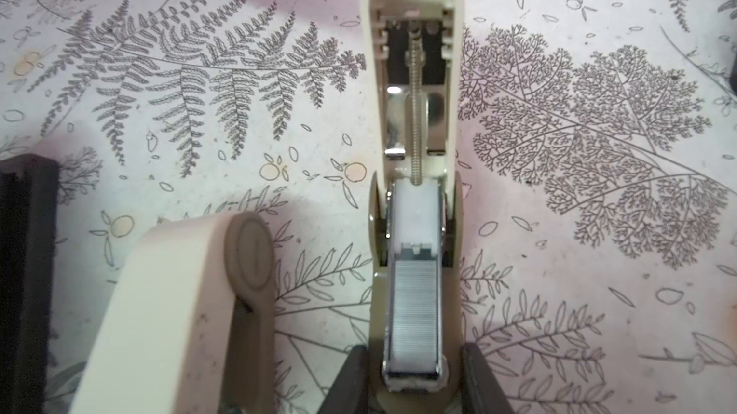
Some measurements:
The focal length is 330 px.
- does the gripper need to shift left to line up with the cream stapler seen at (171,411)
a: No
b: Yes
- b
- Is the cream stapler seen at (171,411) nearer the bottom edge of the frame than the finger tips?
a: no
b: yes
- b
